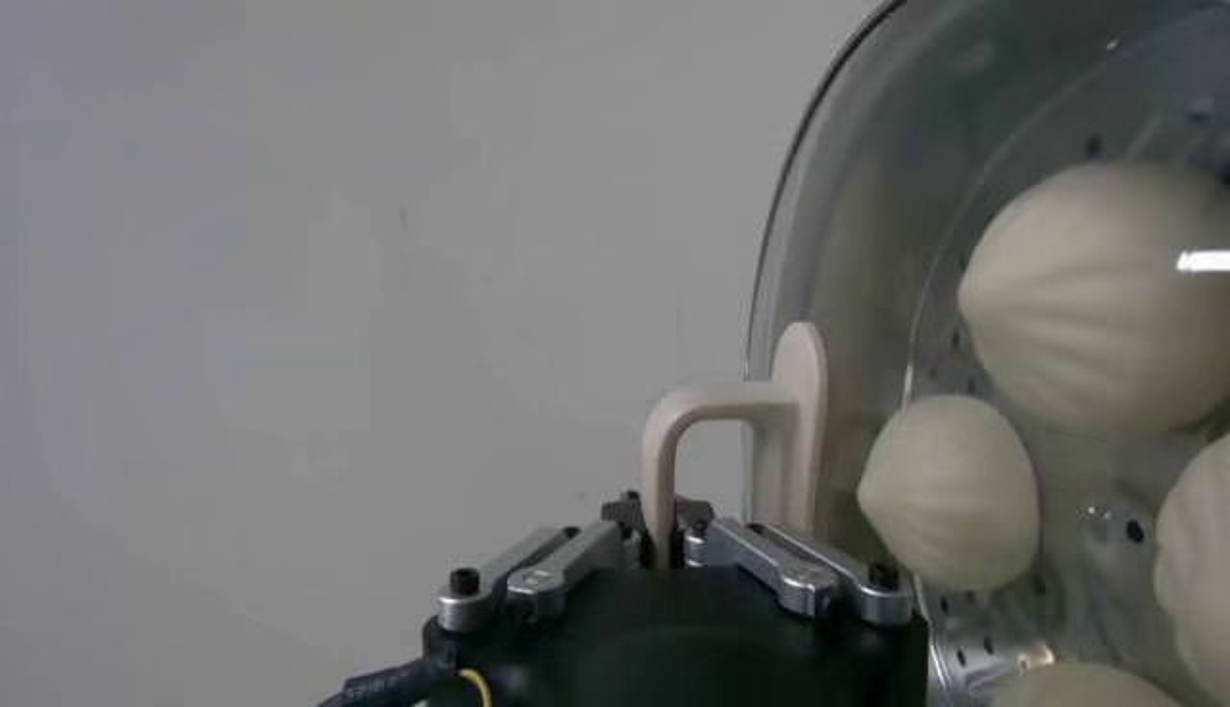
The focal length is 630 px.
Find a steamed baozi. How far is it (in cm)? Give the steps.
Location: (946, 487)
Edge pixels: (896, 413), (1013, 575)
Apparent span = sqrt((1013 - 896)^2 + (575 - 413)^2) = 200 px
True span ≈ 7.6 cm
Distance = focal length * true span / apparent span = 630 * 7.6 / 200 = 23.9 cm
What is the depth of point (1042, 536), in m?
0.226
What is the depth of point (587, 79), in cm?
49.0
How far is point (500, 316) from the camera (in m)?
0.510
